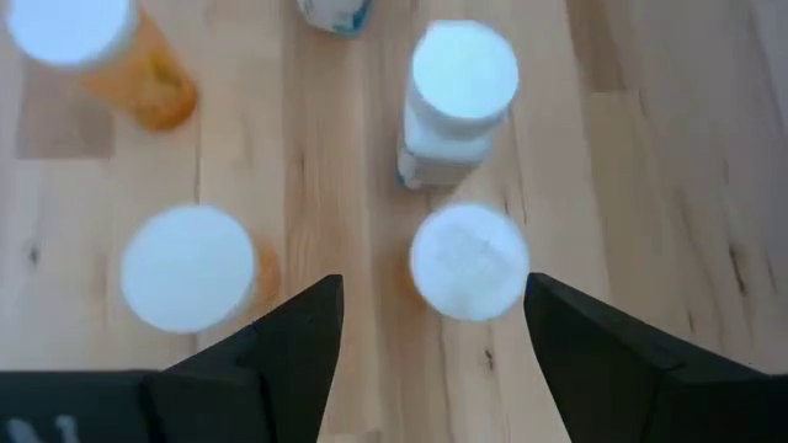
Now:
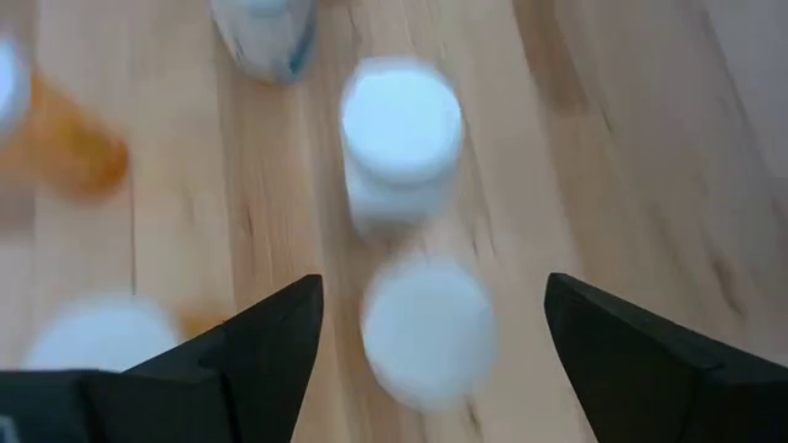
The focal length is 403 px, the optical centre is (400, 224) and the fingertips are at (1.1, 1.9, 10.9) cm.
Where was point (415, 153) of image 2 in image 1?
[475, 107]
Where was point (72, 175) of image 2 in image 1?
[151, 107]
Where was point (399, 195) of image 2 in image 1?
[451, 146]
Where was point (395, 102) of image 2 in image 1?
[461, 59]
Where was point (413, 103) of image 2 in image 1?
[476, 62]
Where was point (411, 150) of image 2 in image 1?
[471, 104]
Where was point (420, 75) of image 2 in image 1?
[485, 37]
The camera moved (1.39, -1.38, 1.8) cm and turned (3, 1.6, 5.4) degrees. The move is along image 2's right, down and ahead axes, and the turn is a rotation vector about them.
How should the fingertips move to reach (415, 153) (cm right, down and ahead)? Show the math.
Match in image 1: (475, 107)
Lens distortion: small
Without the rotation = (475, 107) rotated by (-3, -1.6, -5.4) degrees = (452, 124)
Parallax in x = 452 - 415 = 37 px
Pixels from centre = 452 - 400 = 52 px
Depth = (focal length × move right - pixels from centre × move ahead) / parallax = (403 × 1.39 - 52 × 1.8) / 37 = (560.17 - 93.6) / 37 = 466.57 / 37 = 12.6 cm
Right of the camera = (x - centre x) × depth / focal length = (415 - 400) × 12.6 / 403 = 0.5 cm
Down from the camera = (y - centre y) × depth / focal length = (153 - 224) × 12.6 / 403 = -2.2 cm
Offset = (right, down, depth) - fingertips = (0.5, -2.2, 12.6) - (1.1, 1.9, 10.9) = (-0.6, -4.1, 1.7) cm
Would closing now pinch that exact spot? no
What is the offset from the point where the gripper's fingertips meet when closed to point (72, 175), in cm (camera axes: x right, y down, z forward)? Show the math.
Match in image 1: (151, 107)
Lens distortion: small
Without the rotation = (151, 107) rotated by (-3, -1.6, -5.4) degrees = (129, 152)
Parallax in x = 129 - 72 = 57 px
Pixels from centre = 129 - 400 = -271 px
Depth = (focal length × move right - pixels from centre × move ahead) / parallax = (403 × 1.39 - (-271) × 1.8) / 57 = (560.17 - (-487.8)) / 57 = 1047.97 / 57 = 18.4 cm
Right of the camera ≈ -15.3 cm
Down from the camera ≈ -2.3 cm
Offset = (right, down, depth) - fingertips = (-15.3, -2.3, 18.4) - (1.1, 1.9, 10.9) = (-16.4, -4.2, 7.5) cm
Would closing now pinch that exact spot? no
